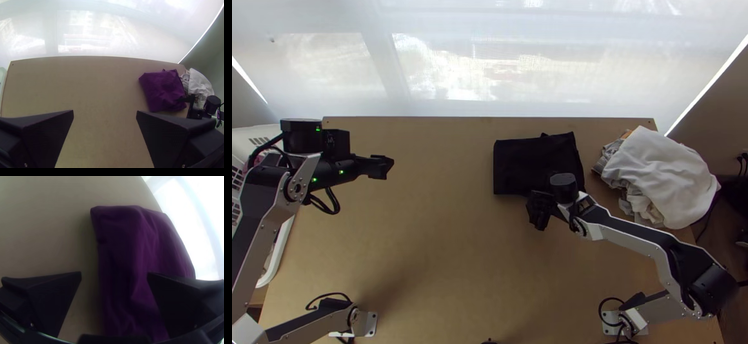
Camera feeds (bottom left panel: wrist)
the shirt at (139, 247) further than 7.4 cm from cam
Yes
the point at (61, 207) further than 7 cm from cam
Yes
the point at (135, 232) further than 19 cm from cam
No
